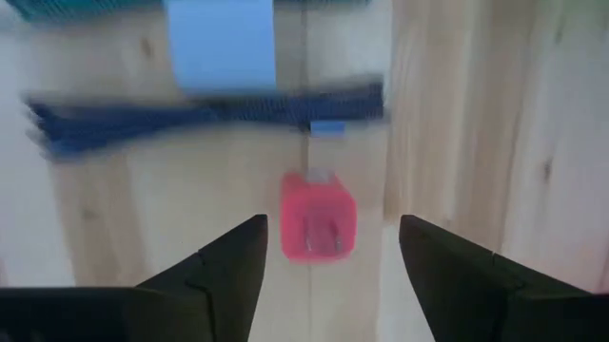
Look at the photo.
### The point at (156, 257) or the point at (426, 272): which one is farther away from the camera?
point at (156, 257)

### The point at (362, 126) or the point at (536, 226): which one is farther away from the camera?
point at (536, 226)

### The point at (369, 313) or the point at (121, 142): which one is farther away from the camera?
point at (369, 313)

### What's the depth of the point at (537, 27) in this frame, in mm? Number only.
165

### Can you estimate how far the point at (537, 27) is from the point at (369, 313), in mm? Number only.
192

